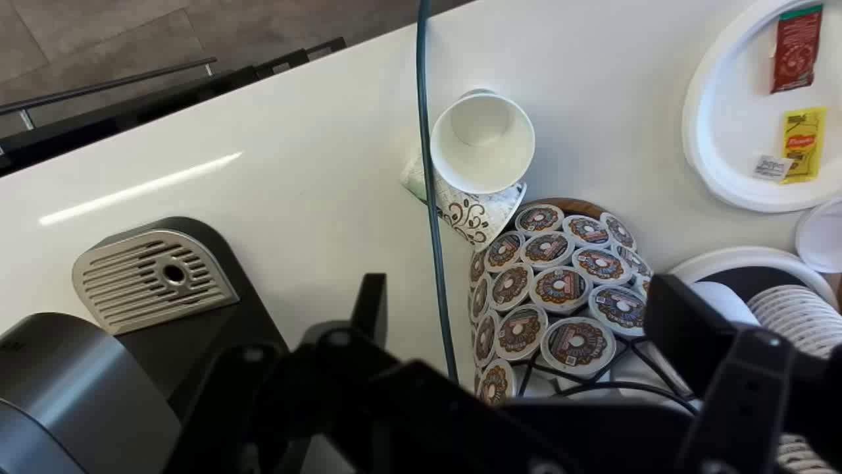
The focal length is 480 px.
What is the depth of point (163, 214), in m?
0.59
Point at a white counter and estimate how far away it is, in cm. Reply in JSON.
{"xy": [316, 190], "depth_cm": 56.1}
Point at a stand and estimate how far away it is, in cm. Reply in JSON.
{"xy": [566, 207], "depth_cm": 51.9}
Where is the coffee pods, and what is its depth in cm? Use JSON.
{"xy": [558, 289], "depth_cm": 39.1}
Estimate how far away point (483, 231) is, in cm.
48.4
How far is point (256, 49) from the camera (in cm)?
149.8
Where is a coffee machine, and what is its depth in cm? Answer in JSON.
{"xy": [93, 382], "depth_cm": 36.5}
